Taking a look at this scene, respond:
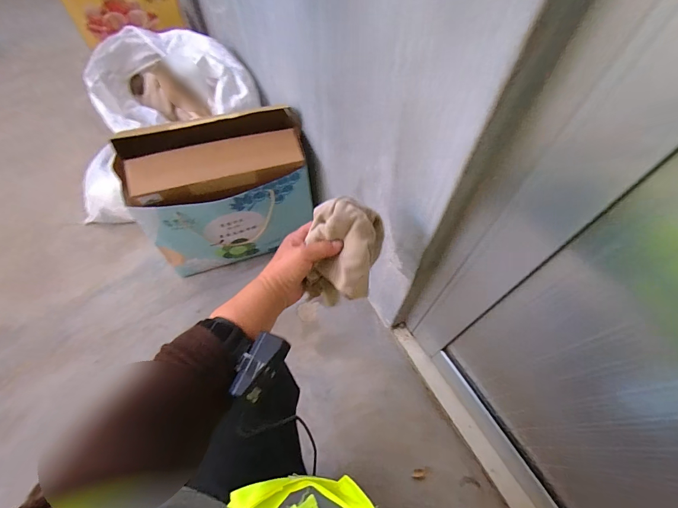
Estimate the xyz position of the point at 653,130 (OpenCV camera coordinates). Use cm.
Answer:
(22.6, -8.9, 23.8)

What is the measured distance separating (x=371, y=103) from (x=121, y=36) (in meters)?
0.984

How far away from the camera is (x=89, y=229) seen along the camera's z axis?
1.033m

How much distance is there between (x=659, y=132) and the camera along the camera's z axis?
23.5 centimetres

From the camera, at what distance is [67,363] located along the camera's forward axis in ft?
2.763

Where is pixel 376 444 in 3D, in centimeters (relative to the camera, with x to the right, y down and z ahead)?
(8.2, 42.4, 73.4)

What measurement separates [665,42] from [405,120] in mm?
236

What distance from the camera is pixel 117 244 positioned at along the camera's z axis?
3.281ft

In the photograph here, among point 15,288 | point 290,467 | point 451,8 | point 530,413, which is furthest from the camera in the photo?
point 15,288

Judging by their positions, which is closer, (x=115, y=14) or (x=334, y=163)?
(x=334, y=163)

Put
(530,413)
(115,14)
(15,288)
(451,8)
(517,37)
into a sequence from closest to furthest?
(517,37)
(451,8)
(530,413)
(15,288)
(115,14)

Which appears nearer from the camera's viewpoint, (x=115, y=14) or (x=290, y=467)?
(x=290, y=467)

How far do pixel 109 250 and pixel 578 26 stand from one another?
116.3cm

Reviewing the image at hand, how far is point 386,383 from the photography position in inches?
31.39

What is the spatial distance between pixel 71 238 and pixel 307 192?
0.774 metres

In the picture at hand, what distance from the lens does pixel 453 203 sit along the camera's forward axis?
403 mm

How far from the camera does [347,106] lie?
530mm

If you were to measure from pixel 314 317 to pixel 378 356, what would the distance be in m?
0.190

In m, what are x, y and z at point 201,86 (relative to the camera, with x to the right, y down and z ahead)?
(-0.411, -0.502, 0.989)

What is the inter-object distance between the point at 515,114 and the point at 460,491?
0.740m

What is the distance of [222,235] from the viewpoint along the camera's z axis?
2.705 feet

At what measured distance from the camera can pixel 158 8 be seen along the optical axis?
107.4 cm

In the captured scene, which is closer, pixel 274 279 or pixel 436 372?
pixel 274 279
